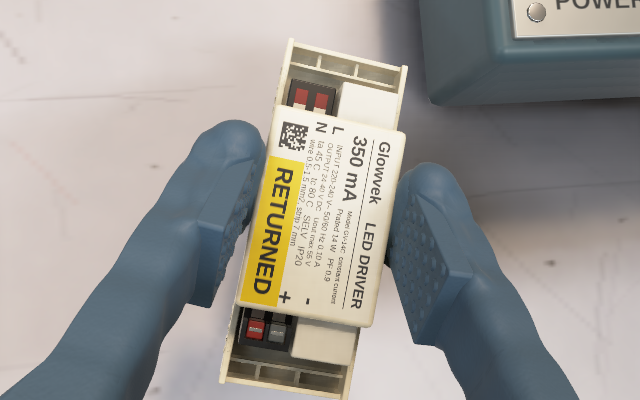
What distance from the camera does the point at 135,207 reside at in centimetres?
20.2

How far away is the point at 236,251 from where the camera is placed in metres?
0.207

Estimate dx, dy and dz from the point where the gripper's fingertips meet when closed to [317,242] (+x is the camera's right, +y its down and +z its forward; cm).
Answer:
(-0.2, 1.2, -0.8)

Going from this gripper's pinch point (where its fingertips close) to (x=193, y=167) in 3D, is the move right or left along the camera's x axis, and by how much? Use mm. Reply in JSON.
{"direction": "left", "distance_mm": 29}

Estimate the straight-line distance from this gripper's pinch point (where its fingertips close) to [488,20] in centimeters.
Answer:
7.6

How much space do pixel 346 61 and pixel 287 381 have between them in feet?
0.301

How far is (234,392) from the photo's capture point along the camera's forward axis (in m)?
0.203

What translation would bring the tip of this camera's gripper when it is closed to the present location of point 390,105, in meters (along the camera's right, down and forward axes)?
(0.017, -0.023, 0.001)

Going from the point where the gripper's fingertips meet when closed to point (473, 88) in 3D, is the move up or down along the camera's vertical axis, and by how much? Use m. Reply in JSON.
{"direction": "up", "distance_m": 0.038}

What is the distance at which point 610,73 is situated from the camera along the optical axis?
0.179 m

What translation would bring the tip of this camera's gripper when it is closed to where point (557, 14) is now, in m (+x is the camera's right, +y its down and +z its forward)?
(0.070, -0.054, 0.019)

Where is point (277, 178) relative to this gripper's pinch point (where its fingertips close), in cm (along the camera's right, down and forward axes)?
(-1.2, -0.3, -0.8)

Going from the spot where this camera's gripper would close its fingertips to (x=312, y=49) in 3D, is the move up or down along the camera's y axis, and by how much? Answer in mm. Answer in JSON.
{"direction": "up", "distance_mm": 41}

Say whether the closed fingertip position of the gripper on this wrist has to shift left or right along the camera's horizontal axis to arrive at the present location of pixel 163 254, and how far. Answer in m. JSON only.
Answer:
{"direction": "left", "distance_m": 0.028}

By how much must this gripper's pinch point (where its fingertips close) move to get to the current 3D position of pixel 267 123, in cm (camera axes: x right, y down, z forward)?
(-2.3, -2.9, 7.6)

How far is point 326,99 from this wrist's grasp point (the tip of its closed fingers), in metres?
0.025

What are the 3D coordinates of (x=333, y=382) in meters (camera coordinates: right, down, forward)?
(0.004, 0.051, 0.145)

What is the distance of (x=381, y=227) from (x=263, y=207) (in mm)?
30

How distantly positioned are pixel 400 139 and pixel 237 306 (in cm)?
6.1

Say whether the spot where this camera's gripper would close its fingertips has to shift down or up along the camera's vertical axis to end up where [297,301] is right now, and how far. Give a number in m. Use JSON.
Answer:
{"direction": "down", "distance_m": 0.027}
